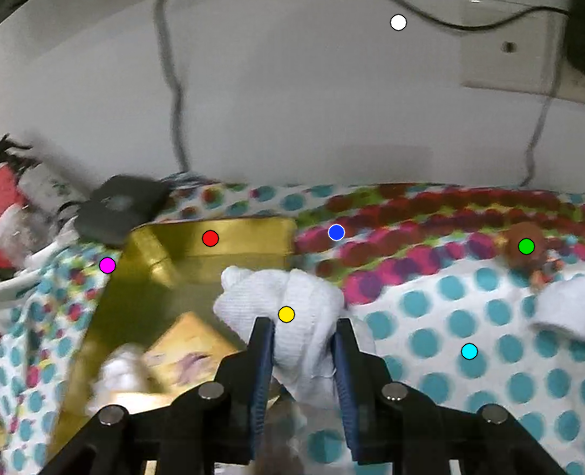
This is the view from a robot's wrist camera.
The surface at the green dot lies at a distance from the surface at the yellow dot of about 22 centimeters.
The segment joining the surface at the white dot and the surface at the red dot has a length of 25 centimeters.
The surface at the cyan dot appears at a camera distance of 21 centimeters.
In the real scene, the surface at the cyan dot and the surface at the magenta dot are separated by 35 centimeters, point to point.
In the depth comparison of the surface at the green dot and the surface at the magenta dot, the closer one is the surface at the green dot.
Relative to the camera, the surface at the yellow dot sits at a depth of 11 centimeters.
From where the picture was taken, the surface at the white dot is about 22 centimeters away.
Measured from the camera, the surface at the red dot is 28 centimeters away.
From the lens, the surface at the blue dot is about 31 centimeters away.
